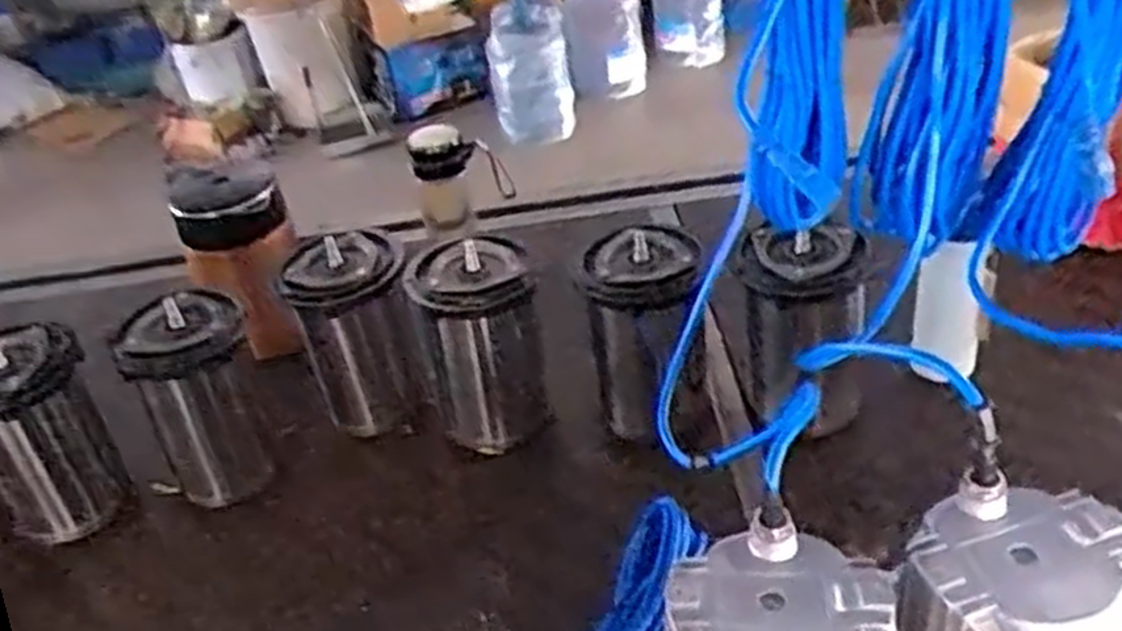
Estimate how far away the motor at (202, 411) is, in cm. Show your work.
Edges: (155, 297), (254, 495)
True span ~ 23.5 cm
Span in the image = sqrt((254 - 155)**2 + (495 - 297)**2) = 221 px
Focal length ~ 1020 px
Depth = focal length * true span / span in the image = 1020 * 23.5 / 221 = 108.5 cm
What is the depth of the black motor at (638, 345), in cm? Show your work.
Edges: (638, 224), (643, 443)
True span ~ 23.3 cm
Span in the image = sqrt((643 - 638)**2 + (443 - 224)**2) = 219 px
Depth = focal length * true span / span in the image = 1020 * 23.3 / 219 = 108.5 cm
